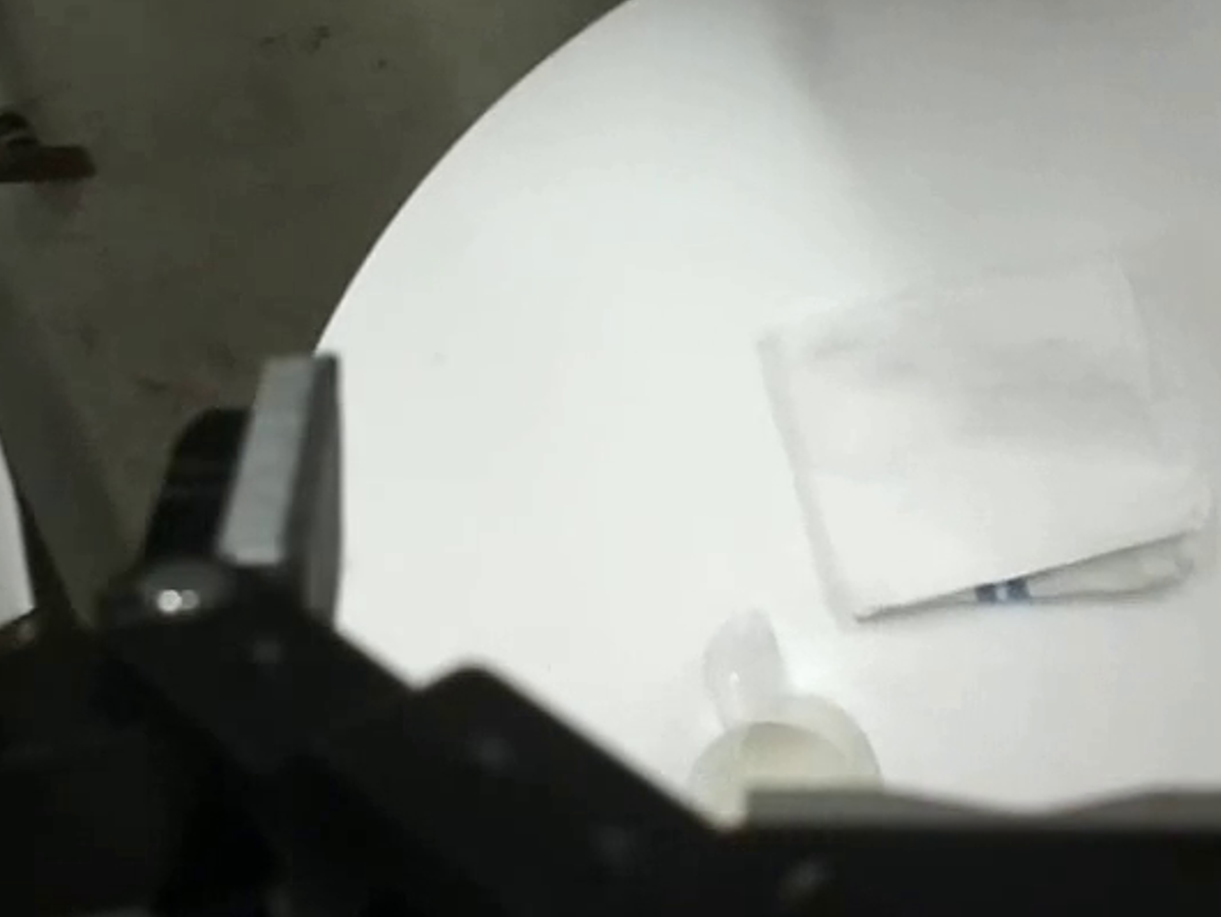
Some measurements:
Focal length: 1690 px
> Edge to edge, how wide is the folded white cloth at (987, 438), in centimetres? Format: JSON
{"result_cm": 19.3}
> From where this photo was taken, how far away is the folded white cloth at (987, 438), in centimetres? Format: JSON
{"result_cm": 84.6}
